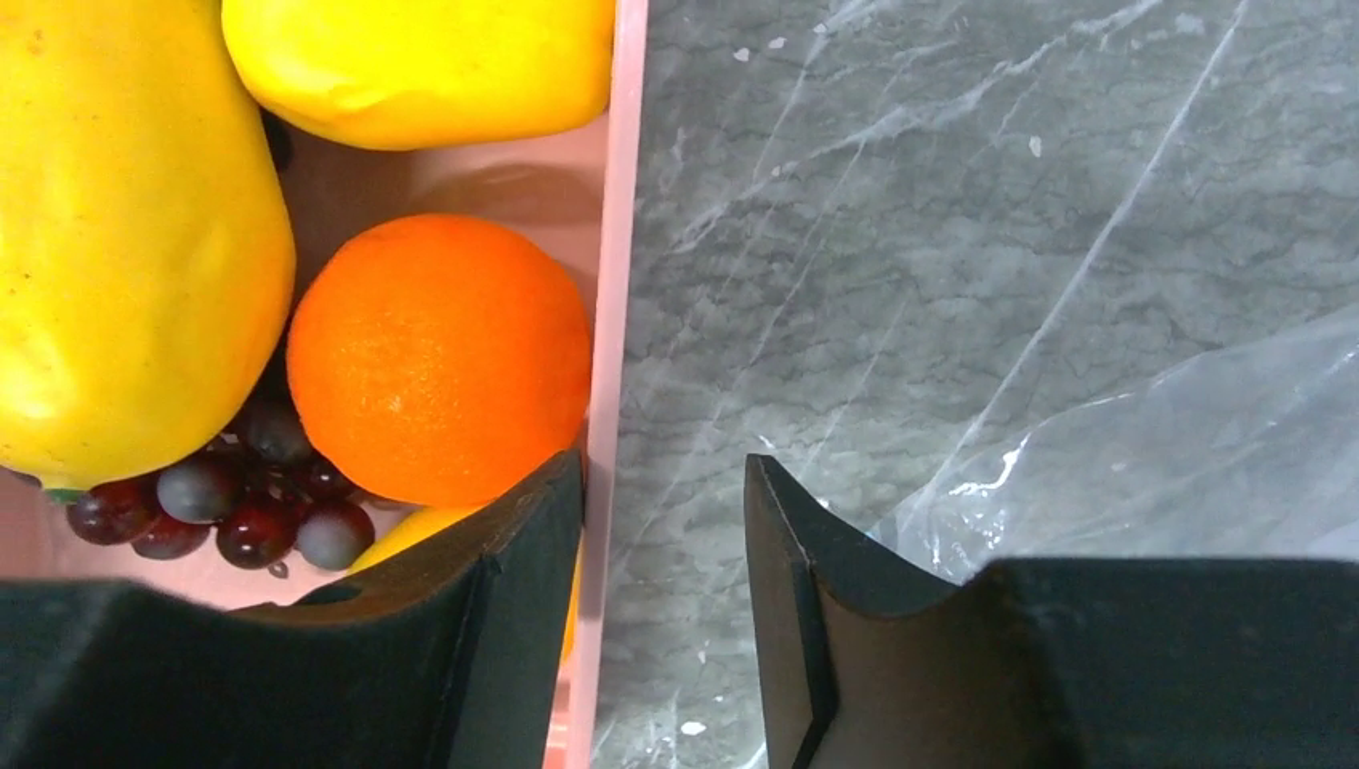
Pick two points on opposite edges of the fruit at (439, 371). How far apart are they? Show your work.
True size ≈ 7.3 cm
Endpoints: (439, 215), (439, 505)
Size in pixels = 505 - 215 = 290 px
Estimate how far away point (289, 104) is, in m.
0.15
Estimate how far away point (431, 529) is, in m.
0.18
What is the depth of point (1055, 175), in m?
0.21
